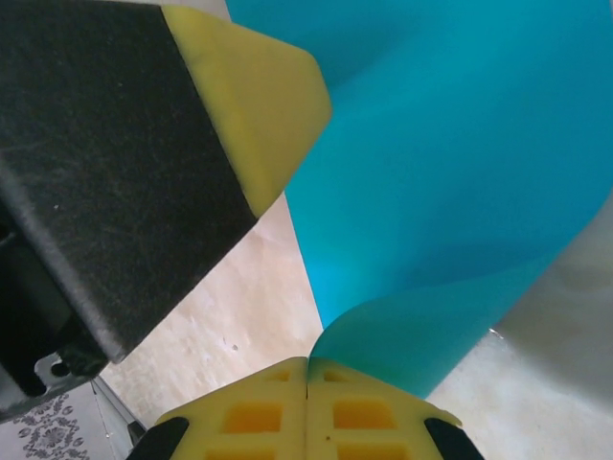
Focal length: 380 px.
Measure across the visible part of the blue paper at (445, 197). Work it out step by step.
Physical size: about 9.1 cm
Endpoints: (287, 197), (604, 197)
Apparent size = 604 - 287 = 317 px
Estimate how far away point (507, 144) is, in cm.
8.2
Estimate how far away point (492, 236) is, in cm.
9.0
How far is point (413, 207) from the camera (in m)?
0.103
